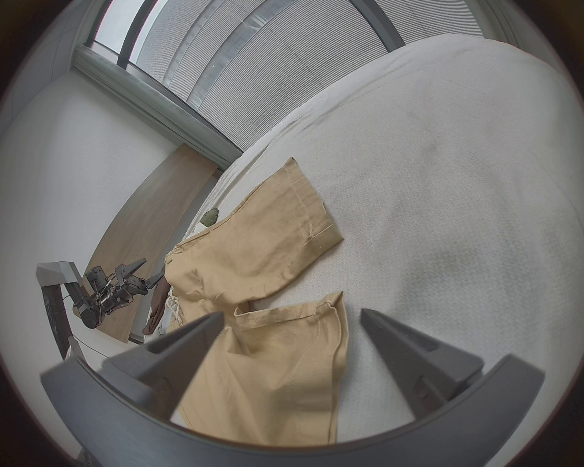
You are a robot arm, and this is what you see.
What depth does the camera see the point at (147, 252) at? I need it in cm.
76 cm.
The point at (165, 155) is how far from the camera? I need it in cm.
104 cm.
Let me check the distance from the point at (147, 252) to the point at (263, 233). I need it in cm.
102 cm.
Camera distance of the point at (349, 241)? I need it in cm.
12 cm.
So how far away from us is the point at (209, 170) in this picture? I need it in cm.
123 cm.
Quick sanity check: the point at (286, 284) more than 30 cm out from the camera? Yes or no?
No.
